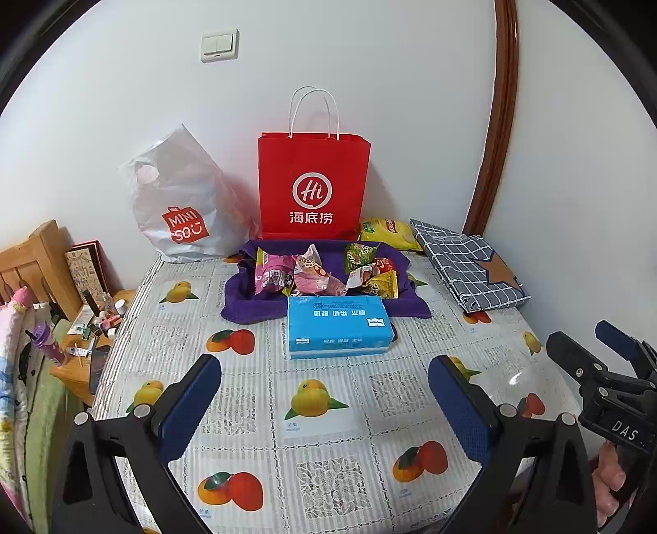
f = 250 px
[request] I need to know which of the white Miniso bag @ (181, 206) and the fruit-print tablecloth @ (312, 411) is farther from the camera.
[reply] The white Miniso bag sits farther back.
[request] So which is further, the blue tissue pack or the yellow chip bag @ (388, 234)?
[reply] The yellow chip bag, by depth.
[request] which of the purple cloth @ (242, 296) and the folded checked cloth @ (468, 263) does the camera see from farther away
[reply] That would be the folded checked cloth.
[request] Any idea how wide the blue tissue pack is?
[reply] Probably around 9.3 cm.
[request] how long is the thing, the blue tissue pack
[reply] Around 15.6 cm, longest side.
